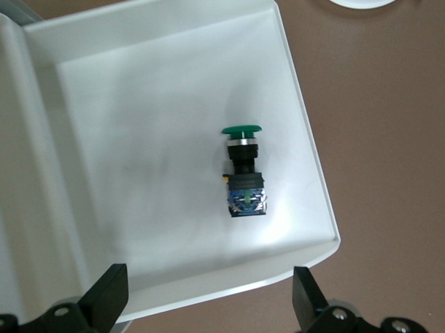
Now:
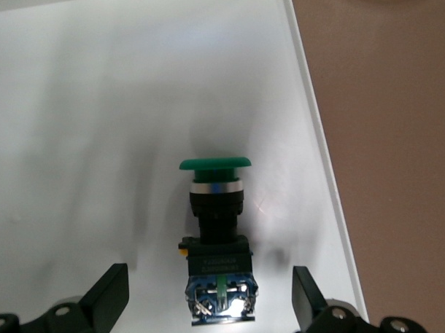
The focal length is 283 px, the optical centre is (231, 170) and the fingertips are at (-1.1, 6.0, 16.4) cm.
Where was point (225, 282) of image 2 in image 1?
[249, 194]
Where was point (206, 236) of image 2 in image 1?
[237, 170]
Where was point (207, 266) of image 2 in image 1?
[239, 185]
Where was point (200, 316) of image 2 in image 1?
[236, 212]
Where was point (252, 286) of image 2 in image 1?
[264, 196]
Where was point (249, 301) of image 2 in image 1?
[263, 204]
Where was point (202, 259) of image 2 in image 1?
[235, 181]
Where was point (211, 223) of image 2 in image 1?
[240, 162]
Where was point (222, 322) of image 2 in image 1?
[248, 215]
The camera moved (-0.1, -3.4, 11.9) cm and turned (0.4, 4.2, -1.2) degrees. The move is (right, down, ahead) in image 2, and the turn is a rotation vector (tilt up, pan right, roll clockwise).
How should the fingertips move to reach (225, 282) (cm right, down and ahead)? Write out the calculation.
In image 1: (249, 194)
Lens distortion: small
With the camera's turn undone = (249, 194) rotated by (-0.4, -4.2, 1.2) degrees = (228, 196)
Disparity in y = 196 - 282 = -86 px
Pixels from centre = 196 - 170 = 26 px
Depth = (focal length × move down - pixels from centre × move ahead) / disparity = (283 × (-3.4) - 26 × 11.9) / (-86) = (-962.2 - 309.4) / (-86) = -1271.6 / (-86) = 14.8 cm
Right of the camera = (x - centre x) × depth / focal length = (225 - 231) × 14.8 / 283 = -0.3 cm
Down from the camera = (y - centre y) × depth / focal length = (282 - 170) × 14.8 / 283 = 5.9 cm
From the fingertips = (right, down, depth) - fingertips = (-0.3, 5.9, 14.8) - (-1.1, 6.0, 16.4) = (0.8, -0.1, -1.6) cm
Would the fingertips close on that exact spot? yes
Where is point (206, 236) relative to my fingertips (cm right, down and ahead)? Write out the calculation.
In image 1: (237, 170)
Lens distortion: small
With the camera's turn undone = (237, 170) rotated by (-0.4, -4.2, 1.2) degrees = (216, 172)
Disparity in y = 172 - 236 = -64 px
Pixels from centre = 172 - 170 = 2 px
Depth = (focal length × move down - pixels from centre × move ahead) / disparity = (283 × (-3.4) - 2 × 11.9) / (-64) = (-962.2 - 23.8) / (-64) = -986 / (-64) = 15.4 cm
Right of the camera = (x - centre x) × depth / focal length = (206 - 231) × 15.4 / 283 = -1.4 cm
Down from the camera = (y - centre y) × depth / focal length = (236 - 170) × 15.4 / 283 = 3.6 cm
From the fingertips = (right, down, depth) - fingertips = (-1.4, 3.6, 15.4) - (-1.1, 6.0, 16.4) = (-0.3, -2.4, -1.0) cm
Would the fingertips close on that exact spot? no
